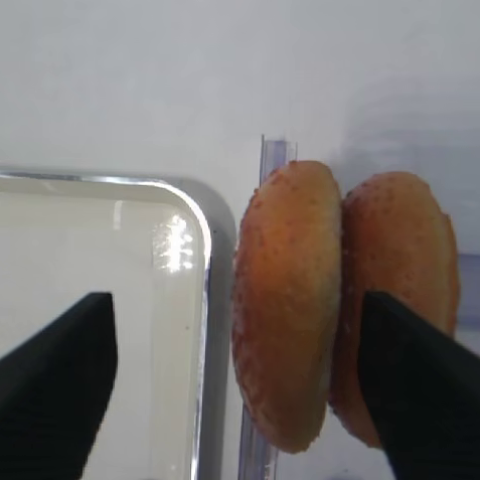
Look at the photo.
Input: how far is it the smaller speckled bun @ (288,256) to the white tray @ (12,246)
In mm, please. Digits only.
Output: 180
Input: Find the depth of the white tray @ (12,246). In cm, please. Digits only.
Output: 25.3
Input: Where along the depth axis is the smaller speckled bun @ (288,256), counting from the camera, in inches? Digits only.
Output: 5.0
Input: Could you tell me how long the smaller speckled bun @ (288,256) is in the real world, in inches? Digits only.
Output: 3.4
